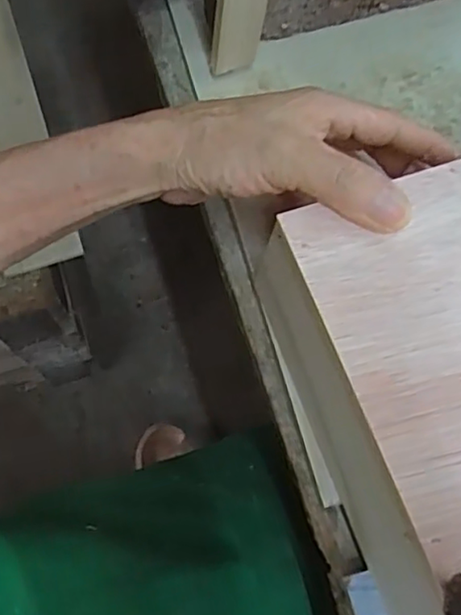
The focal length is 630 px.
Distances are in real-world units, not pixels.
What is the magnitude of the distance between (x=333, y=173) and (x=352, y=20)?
20.7 centimetres

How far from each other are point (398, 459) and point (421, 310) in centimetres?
5.9

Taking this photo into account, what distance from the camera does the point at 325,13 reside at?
396 mm

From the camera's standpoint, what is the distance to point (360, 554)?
0.323m

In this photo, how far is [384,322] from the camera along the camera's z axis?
0.261m

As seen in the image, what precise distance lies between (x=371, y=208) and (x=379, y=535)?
154mm

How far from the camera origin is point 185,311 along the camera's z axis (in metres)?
1.043

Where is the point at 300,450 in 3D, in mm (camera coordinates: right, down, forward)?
(35, 73, 343)

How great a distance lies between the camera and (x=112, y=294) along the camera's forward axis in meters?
1.050

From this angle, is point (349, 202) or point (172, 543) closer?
point (349, 202)

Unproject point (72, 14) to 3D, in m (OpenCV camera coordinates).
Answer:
(-0.300, -0.559, 1.119)

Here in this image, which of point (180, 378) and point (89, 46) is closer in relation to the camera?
point (180, 378)

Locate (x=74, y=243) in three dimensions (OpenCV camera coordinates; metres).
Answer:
(-0.152, -0.063, 0.597)

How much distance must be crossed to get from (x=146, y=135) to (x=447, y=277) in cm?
14.2

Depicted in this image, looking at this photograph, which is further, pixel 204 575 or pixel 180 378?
pixel 180 378

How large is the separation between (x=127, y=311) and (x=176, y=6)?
0.675 meters

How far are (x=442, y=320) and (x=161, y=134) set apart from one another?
0.465 ft

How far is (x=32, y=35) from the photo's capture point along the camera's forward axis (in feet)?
3.798

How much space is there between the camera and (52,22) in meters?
1.140

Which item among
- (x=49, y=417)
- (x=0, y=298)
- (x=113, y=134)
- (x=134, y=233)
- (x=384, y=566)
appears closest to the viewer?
(x=113, y=134)

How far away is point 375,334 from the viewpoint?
0.258 meters

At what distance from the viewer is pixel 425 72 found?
405mm

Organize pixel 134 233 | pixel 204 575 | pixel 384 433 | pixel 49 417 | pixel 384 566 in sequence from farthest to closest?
pixel 134 233 → pixel 49 417 → pixel 204 575 → pixel 384 566 → pixel 384 433
